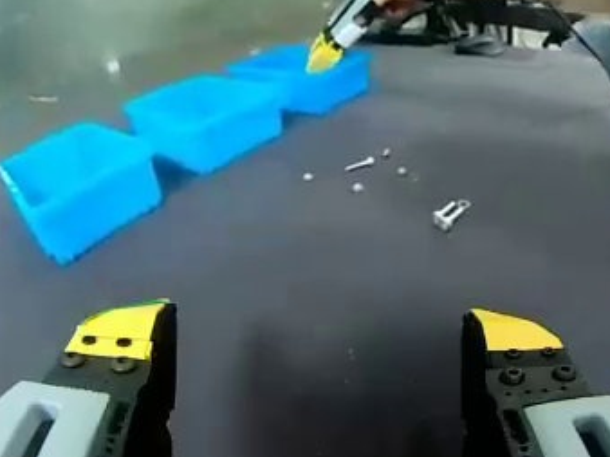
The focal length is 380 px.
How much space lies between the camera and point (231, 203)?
29.8 cm

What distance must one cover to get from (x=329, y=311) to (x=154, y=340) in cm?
12.1

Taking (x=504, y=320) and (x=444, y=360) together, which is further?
(x=444, y=360)

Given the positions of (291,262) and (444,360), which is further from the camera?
(291,262)

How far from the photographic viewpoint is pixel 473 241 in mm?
226

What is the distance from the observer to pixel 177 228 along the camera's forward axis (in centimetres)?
27.8

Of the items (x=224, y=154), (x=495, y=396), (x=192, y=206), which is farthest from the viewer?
(x=224, y=154)

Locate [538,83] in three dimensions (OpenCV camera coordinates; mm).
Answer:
(339, -195, 449)

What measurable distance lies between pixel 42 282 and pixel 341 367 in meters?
0.218

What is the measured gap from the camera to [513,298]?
0.184 metres

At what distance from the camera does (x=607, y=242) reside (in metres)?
0.196

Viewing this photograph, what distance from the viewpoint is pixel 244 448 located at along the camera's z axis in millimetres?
142

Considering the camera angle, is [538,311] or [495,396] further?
[538,311]

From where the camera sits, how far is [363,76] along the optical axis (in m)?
0.459

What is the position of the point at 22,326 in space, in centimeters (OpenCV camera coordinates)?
(-18.5, 7.5, 19.8)

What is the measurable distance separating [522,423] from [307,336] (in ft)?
0.445

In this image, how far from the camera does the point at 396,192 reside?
28.3 cm

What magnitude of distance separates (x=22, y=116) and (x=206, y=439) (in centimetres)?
53.3

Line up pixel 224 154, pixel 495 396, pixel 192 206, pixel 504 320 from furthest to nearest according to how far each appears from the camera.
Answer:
pixel 224 154 → pixel 192 206 → pixel 504 320 → pixel 495 396

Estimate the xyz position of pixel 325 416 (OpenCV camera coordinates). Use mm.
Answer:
(8, 82, 152)

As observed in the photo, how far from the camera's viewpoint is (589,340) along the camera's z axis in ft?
0.488

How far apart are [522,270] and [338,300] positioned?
10.8 cm

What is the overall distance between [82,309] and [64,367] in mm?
160
